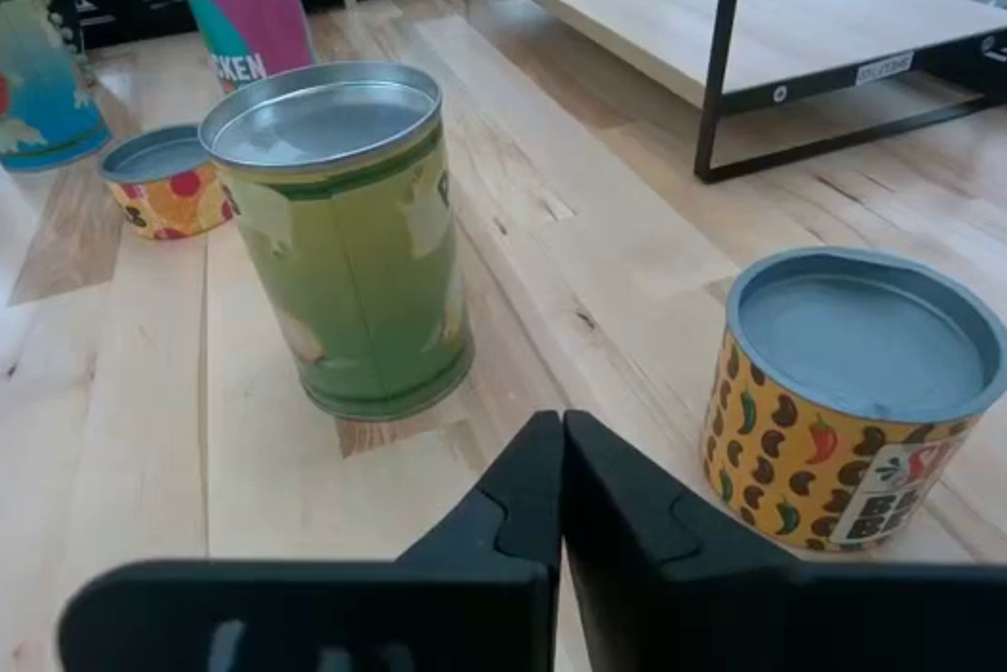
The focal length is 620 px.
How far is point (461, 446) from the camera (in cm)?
20.8
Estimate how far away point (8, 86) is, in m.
0.351
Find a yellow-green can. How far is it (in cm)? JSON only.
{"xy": [345, 254], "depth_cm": 17.0}
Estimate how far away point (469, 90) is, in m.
0.435
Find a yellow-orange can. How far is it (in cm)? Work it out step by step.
Location: (859, 425)
Opposite edges: (725, 305), (941, 472)
Size in pixels = √((941 − 725)² + (472 − 305)²) = 273 px
True size ≈ 6.3 cm
Distance = focal length × true size / size in pixels = 620 × 6.3 / 273 = 14.3 cm
